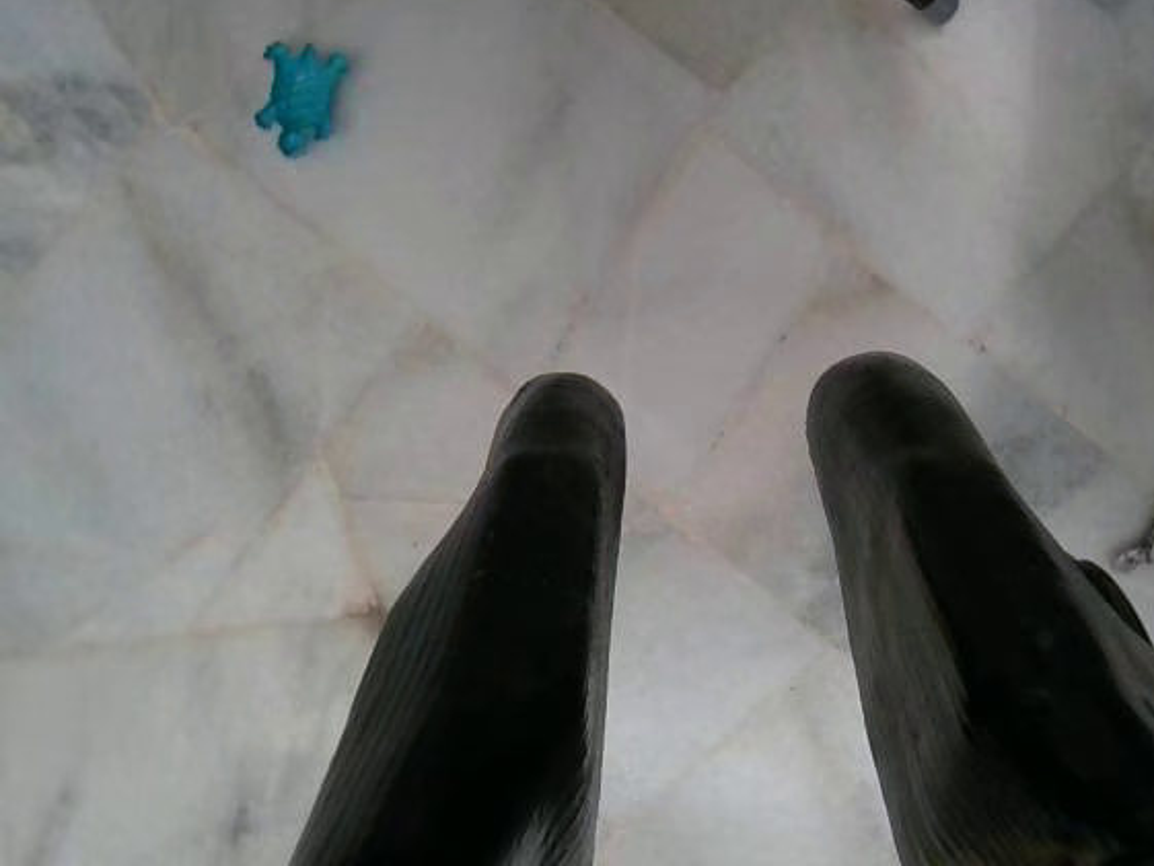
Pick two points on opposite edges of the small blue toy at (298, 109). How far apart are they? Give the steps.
Real size ~ 9.5 cm
Endpoints: (291, 156), (309, 44)
Apparent size = sqrt((309 - 291)**2 + (156 - 44)**2) = 113 px
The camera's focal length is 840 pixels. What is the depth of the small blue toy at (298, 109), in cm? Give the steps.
Distance = focal length * real size / apparent size = 840 * 9.5 / 113 = 70.6 cm
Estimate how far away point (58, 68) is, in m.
0.72
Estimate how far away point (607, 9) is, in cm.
68.1
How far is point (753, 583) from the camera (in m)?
0.66
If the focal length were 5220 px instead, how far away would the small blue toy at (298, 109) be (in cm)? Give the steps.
Distance = focal length * real size / apparent size = 5220 * 9.5 / 113 = 438.8 cm
